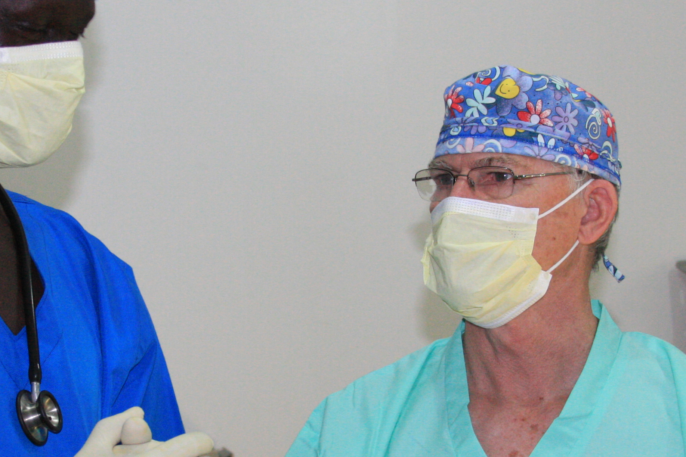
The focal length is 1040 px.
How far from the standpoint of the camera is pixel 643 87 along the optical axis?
2.93 meters

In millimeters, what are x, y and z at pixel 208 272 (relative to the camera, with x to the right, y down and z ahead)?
(-350, 115, 2687)

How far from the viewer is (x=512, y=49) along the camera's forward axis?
9.41ft

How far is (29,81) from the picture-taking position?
3.58 feet

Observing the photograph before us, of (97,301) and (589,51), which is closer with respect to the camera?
(97,301)

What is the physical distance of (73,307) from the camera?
1.21 meters

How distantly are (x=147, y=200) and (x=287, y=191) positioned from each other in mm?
362

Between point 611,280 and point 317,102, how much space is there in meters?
0.92

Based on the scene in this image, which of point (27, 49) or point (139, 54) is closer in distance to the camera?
point (27, 49)

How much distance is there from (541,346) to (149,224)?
1527 mm

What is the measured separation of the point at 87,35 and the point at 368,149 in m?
0.79

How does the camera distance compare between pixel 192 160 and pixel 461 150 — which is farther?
pixel 192 160

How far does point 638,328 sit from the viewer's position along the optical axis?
284 cm

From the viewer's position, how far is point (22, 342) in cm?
113

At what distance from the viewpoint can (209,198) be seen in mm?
2694

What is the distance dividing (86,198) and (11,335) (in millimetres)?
1572

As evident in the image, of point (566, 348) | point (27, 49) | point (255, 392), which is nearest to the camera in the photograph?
point (27, 49)

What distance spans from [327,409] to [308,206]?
57.1 inches

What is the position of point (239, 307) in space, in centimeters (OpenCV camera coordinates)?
(-27, 21, 269)

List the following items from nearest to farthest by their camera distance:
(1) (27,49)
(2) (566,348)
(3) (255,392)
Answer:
(1) (27,49) → (2) (566,348) → (3) (255,392)

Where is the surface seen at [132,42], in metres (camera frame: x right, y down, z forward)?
(-0.54, -0.48, 2.69)

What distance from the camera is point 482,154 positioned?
1371mm

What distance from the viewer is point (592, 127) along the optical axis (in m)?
1.39
